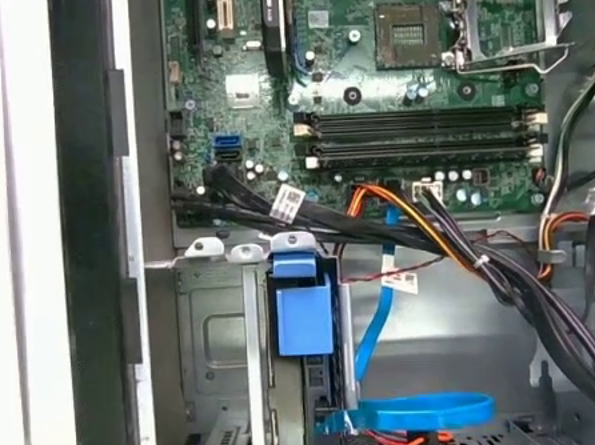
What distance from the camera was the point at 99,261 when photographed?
188 millimetres

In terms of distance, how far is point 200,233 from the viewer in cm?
34.9

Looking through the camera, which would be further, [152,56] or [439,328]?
[439,328]

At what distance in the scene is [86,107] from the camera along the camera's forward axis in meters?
0.190

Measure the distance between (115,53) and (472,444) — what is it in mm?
304

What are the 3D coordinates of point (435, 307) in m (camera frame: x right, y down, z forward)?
(0.095, 0.059, 0.361)

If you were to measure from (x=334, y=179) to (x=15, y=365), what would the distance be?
0.252m

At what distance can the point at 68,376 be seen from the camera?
18.6 cm

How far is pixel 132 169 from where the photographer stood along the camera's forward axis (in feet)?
0.640

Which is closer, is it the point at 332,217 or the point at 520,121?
the point at 332,217

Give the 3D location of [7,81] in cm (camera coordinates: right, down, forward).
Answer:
(-19.7, -9.5, 36.8)

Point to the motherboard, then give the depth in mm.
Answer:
(404, 89), 349 mm

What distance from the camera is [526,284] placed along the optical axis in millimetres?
277

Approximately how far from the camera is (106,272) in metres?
0.188

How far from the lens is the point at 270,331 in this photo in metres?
0.208

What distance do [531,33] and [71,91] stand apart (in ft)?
0.954

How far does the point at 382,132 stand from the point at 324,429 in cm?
19.8

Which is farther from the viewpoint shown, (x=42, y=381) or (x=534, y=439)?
(x=42, y=381)
